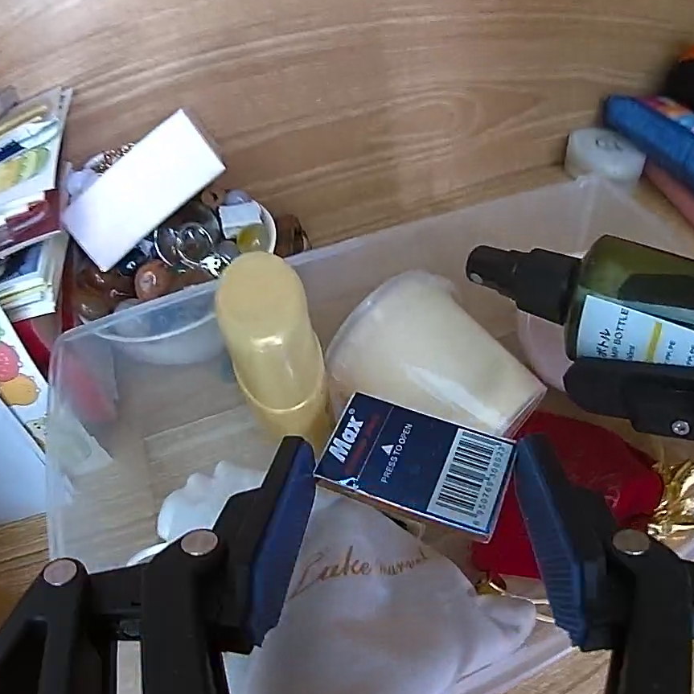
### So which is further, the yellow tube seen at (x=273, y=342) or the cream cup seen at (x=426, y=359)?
The cream cup lies farther out.

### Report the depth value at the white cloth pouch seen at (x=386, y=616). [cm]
It's roughly 10.0 centimetres from the lens.

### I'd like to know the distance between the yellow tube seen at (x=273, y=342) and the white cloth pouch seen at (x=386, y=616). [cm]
Somewhere around 7.1 centimetres.

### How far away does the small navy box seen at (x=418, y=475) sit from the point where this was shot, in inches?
I'd say 4.6 inches.

